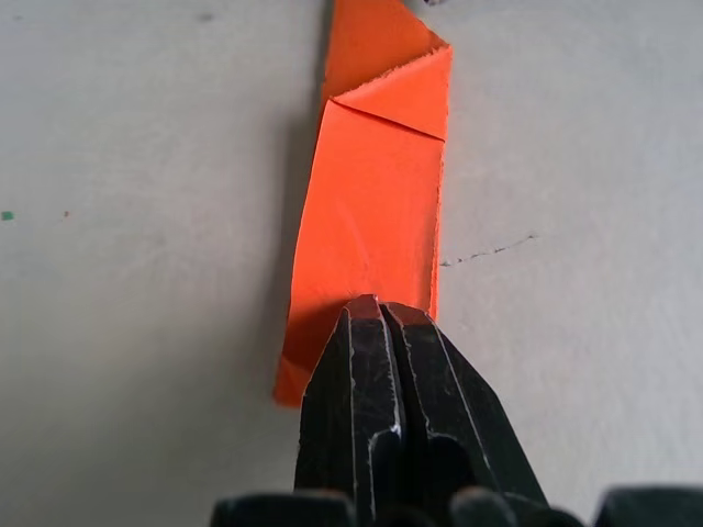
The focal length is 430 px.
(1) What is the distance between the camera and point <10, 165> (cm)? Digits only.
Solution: 11.3
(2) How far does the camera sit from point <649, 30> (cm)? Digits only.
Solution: 15.7
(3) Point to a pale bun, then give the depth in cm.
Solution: not in frame
